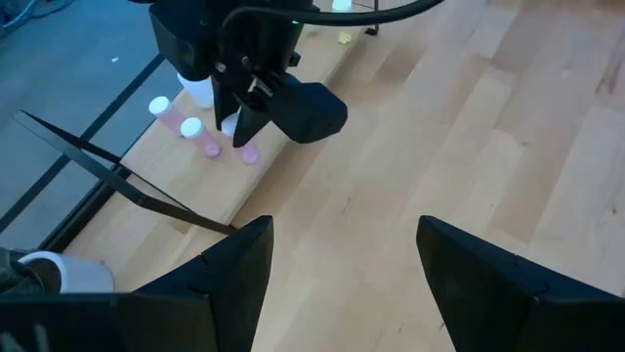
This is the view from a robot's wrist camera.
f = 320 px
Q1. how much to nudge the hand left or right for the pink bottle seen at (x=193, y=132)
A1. Roughly 15.6 cm left.

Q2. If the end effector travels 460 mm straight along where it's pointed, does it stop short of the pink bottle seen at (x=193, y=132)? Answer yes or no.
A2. No

